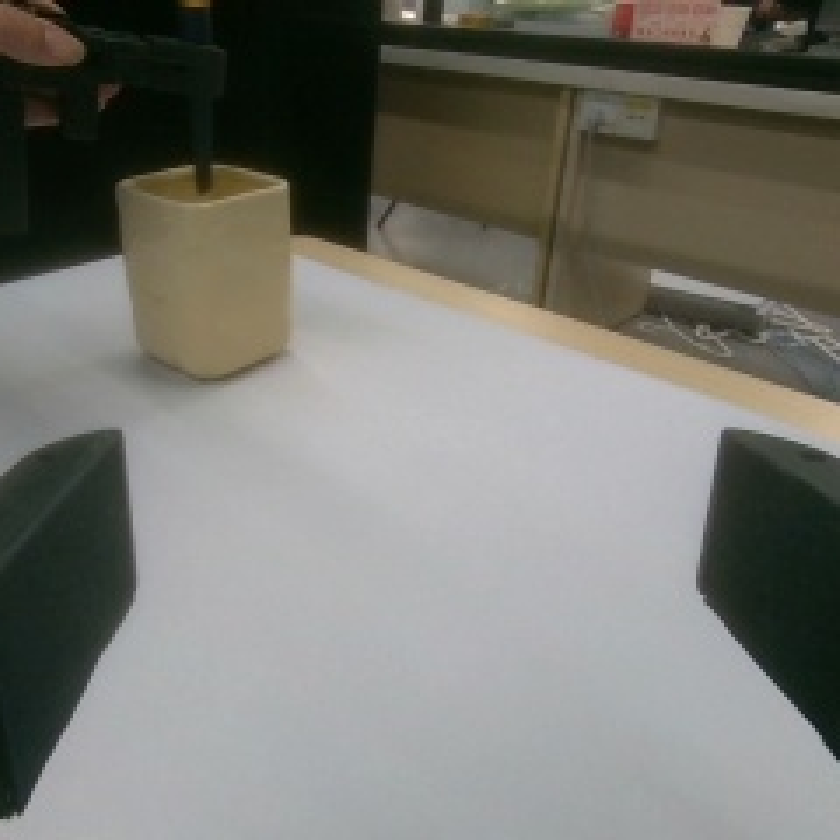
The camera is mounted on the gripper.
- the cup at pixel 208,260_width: 94 mm
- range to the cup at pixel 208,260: 413 mm
